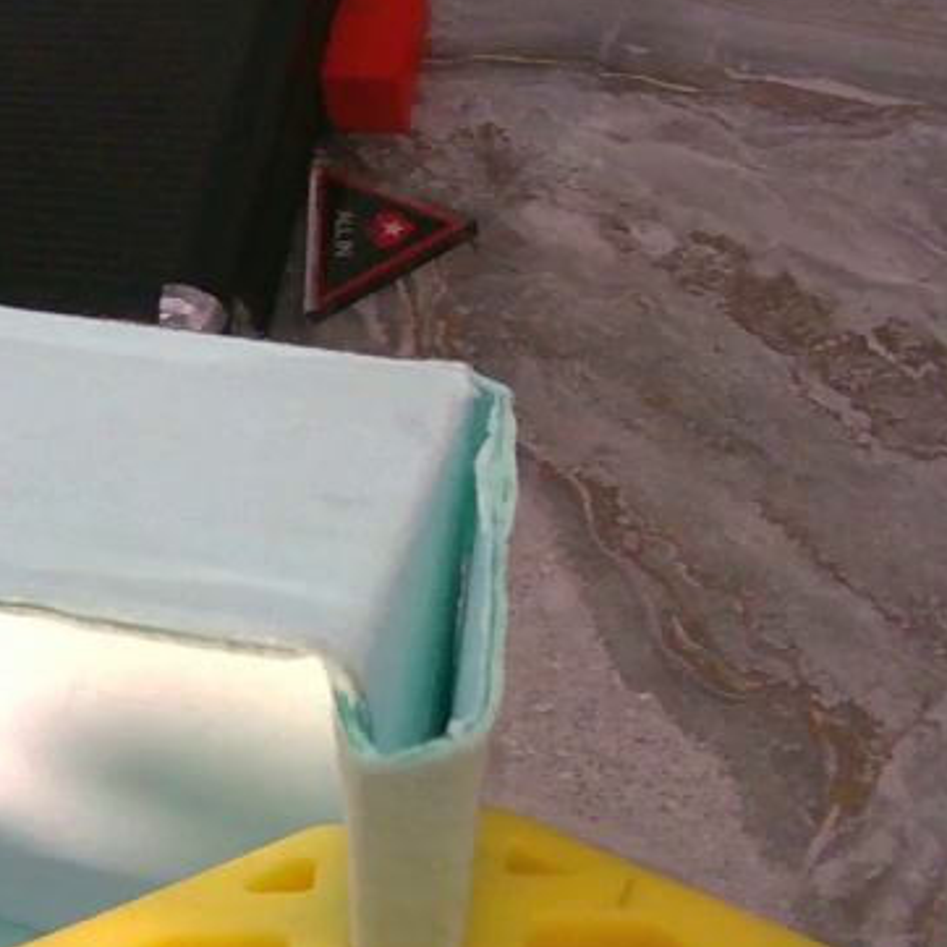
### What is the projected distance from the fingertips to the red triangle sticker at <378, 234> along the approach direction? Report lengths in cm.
about 30.0 centimeters

